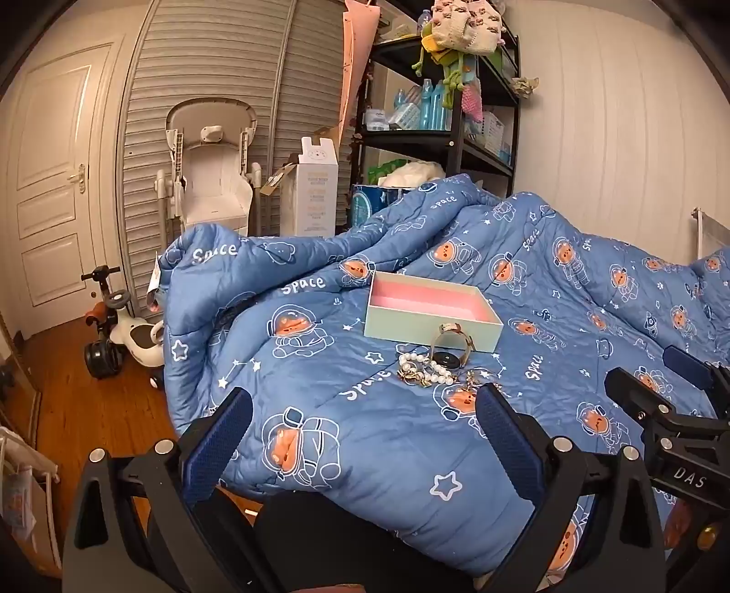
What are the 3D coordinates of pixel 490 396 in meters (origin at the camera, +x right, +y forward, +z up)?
(0.049, 0.097, -0.035)

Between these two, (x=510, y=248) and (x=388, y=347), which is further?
(x=510, y=248)

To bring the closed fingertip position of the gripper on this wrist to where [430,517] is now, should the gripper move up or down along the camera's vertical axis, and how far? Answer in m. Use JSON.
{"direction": "down", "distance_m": 0.128}

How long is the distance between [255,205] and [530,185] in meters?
1.50

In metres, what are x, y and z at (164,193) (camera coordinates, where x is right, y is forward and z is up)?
(-0.895, 0.941, 0.510)

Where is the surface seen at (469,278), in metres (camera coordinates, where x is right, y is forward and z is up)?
(0.227, 0.573, 0.062)

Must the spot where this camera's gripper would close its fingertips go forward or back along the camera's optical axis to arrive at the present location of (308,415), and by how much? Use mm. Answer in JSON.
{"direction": "forward", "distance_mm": 119}

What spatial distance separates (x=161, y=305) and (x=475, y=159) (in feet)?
3.92

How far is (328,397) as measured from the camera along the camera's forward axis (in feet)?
0.88

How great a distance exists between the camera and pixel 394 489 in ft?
0.62

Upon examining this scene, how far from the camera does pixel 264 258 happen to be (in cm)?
38.9

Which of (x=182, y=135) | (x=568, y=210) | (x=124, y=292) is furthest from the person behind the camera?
(x=568, y=210)

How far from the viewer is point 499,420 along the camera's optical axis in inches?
3.40

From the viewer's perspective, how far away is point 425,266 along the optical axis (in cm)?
56.8

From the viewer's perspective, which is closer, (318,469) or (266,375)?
(318,469)

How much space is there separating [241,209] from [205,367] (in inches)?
42.94

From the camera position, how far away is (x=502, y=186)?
1382mm

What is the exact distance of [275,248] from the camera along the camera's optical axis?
40.9 cm

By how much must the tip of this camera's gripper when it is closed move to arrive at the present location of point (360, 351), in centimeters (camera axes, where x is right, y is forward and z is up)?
(-0.5, 21.9, -2.1)

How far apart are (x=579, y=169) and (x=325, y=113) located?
1.60 metres

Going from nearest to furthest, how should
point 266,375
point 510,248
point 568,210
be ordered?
point 266,375 → point 510,248 → point 568,210

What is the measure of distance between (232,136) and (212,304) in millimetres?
1221

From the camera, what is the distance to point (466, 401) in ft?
0.94

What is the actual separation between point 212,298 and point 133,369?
1.21m

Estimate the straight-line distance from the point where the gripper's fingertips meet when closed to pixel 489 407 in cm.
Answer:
6.0

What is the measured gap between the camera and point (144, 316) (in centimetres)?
116.8

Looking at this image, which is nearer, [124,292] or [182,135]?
[182,135]
